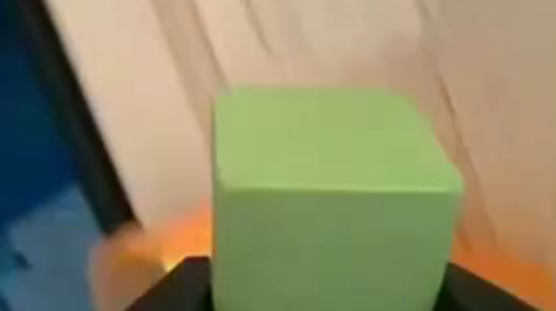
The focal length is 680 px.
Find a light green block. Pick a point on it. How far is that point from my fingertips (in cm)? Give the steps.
Where the fingertips would meet: pixel (313, 282), depth ≈ 10.9 cm
Light green block: pixel (329, 286), depth ≈ 8.6 cm
Ahead = object depth - fingertip depth = 8.6 - 10.9 = -2.3 cm
Right of the fingertips ≈ 0.0 cm
Down from the fingertips ≈ -0.3 cm
Distance = √(ahead² + right² + down²) = √((-2.3)² + 0.0² + (-0.3)²) = 2.3 cm
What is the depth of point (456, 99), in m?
0.248
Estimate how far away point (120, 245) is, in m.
0.293
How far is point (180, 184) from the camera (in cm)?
34.5
